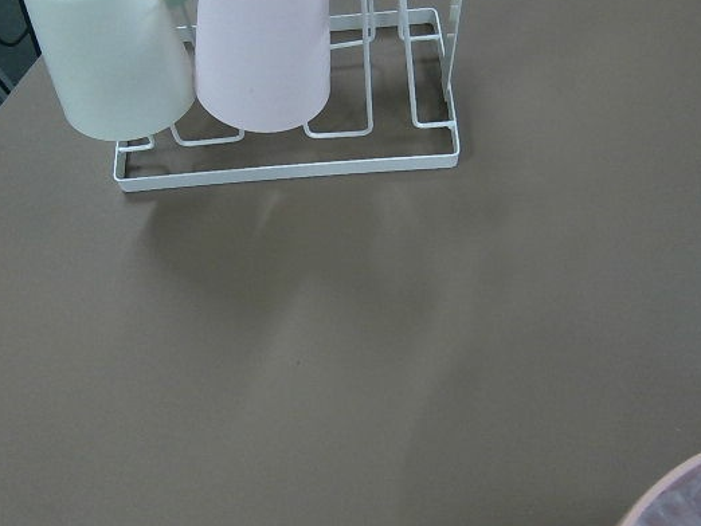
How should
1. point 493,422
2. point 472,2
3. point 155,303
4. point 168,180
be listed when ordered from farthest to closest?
point 472,2
point 168,180
point 155,303
point 493,422

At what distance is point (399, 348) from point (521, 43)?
0.821 feet

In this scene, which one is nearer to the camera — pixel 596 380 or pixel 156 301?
pixel 596 380

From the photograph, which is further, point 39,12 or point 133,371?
point 133,371

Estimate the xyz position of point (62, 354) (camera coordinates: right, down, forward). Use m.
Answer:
(-0.171, 0.055, 0.373)

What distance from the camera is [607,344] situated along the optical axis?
363 mm

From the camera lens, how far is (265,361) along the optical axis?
367 millimetres

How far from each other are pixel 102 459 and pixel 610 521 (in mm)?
274

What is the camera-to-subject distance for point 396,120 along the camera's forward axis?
432 mm

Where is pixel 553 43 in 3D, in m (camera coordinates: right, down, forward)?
(0.150, -0.162, 0.456)

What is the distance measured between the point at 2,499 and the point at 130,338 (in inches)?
4.22

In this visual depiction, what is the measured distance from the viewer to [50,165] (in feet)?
1.41

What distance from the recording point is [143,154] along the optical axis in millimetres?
429

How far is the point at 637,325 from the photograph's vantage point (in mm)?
367

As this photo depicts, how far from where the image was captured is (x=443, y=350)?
0.36 meters

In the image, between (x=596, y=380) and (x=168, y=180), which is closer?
(x=596, y=380)

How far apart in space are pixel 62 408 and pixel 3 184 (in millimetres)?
166

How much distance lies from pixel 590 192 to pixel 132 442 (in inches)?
12.52

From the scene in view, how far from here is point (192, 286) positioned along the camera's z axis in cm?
38.8

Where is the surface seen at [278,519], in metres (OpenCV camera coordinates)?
(-0.038, 0.135, 0.331)

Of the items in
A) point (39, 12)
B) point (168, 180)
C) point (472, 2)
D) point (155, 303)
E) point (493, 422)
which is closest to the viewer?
point (39, 12)

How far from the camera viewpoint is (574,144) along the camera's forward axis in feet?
1.38

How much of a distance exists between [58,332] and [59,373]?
0.086ft
